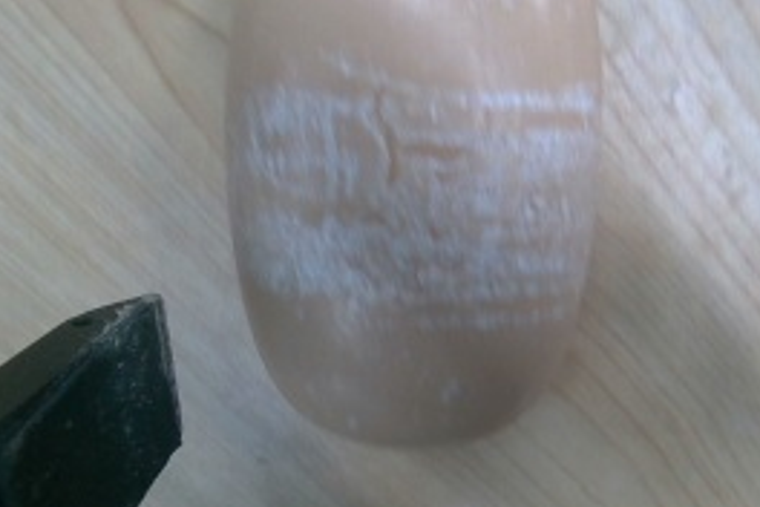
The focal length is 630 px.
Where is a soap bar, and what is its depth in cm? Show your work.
Pixel: (415, 194)
Opposite edges: (228, 198), (594, 198)
Span in the image = 594 − 228 = 366 px
True span ≈ 5.5 cm
Depth = focal length × true span ÷ span in the image = 630 × 5.5 ÷ 366 = 9.5 cm
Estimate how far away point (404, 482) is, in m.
0.131
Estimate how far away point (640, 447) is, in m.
0.125
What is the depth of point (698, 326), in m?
0.117
